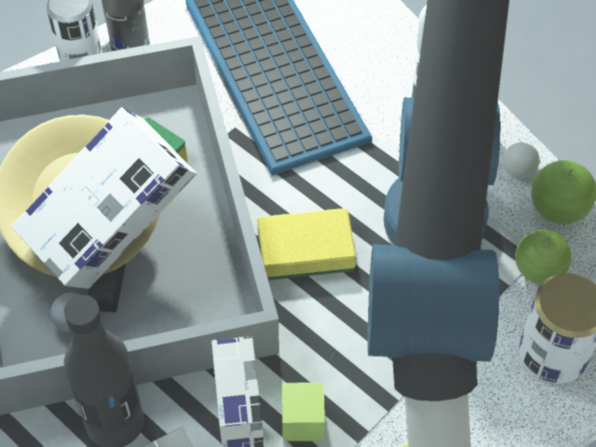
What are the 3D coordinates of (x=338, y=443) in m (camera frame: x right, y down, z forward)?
(0.041, 0.224, 1.211)

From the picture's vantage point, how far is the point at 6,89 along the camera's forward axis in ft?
4.589

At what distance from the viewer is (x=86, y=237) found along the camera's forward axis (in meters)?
1.216

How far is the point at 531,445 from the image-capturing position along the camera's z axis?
121.2 cm

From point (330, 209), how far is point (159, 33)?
350 millimetres

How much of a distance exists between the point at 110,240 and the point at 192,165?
0.217 metres

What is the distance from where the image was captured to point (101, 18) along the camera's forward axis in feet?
8.300

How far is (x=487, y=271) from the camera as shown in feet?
2.992

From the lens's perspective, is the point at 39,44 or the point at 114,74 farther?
the point at 39,44

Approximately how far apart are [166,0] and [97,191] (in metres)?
0.432

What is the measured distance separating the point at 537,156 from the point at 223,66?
402 mm

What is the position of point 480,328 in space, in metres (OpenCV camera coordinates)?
(0.139, 0.080, 0.905)

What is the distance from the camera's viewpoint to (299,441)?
1212 millimetres

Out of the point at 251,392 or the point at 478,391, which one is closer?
the point at 251,392

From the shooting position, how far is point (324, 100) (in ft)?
4.732

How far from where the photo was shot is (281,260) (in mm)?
1298

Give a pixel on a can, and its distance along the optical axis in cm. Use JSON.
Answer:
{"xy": [561, 329], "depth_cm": 116.2}

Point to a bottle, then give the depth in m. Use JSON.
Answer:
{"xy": [101, 377], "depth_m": 1.086}
